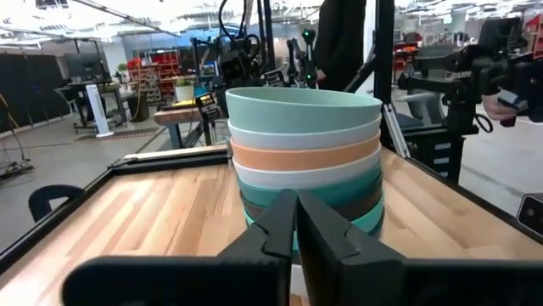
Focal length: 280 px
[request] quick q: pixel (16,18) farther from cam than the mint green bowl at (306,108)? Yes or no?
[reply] Yes
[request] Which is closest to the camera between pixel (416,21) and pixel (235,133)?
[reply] Pixel (235,133)
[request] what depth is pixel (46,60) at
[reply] 4.94 m
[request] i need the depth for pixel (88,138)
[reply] 4.87 m
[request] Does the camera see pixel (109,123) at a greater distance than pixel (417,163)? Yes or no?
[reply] Yes
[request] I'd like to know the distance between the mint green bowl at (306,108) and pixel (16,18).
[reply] 6.36 m
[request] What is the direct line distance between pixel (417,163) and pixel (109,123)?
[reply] 5.95 m
